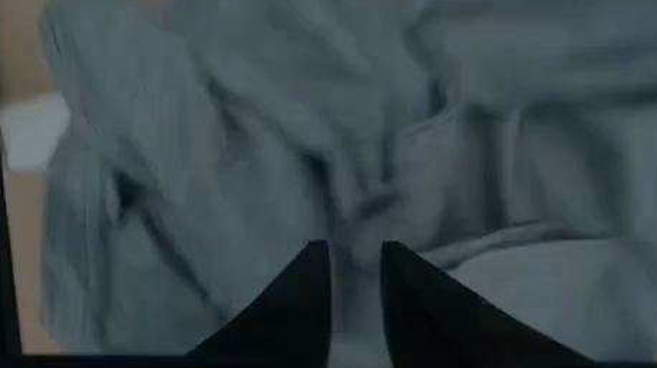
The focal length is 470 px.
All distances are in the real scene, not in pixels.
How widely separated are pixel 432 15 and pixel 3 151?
229mm

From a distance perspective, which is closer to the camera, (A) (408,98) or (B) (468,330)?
(B) (468,330)

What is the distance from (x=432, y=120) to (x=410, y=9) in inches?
2.26

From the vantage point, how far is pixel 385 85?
22.9 cm

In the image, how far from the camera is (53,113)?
0.235 m

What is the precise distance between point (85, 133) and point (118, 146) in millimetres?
19

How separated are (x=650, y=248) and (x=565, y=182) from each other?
0.048 metres

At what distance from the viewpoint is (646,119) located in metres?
0.221

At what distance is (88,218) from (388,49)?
0.564 ft

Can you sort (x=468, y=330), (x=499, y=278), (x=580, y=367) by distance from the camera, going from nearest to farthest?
(x=580, y=367), (x=468, y=330), (x=499, y=278)

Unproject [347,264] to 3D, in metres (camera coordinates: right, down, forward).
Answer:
(0.009, 0.038, 0.222)

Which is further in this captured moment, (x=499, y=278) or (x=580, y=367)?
(x=499, y=278)

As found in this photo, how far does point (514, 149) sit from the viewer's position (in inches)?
8.80

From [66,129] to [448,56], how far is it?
0.645 ft

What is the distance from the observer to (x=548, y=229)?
0.719 ft

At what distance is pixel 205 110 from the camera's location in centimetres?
23.2

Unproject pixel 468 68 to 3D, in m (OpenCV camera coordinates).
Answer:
(0.068, -0.056, 0.228)

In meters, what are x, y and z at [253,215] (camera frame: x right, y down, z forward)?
(-0.037, 0.015, 0.227)

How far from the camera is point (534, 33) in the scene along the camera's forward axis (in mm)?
228

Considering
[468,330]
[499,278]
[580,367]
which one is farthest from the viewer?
[499,278]

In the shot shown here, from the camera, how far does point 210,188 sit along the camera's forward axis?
0.752ft

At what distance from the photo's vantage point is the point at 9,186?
23.1 cm
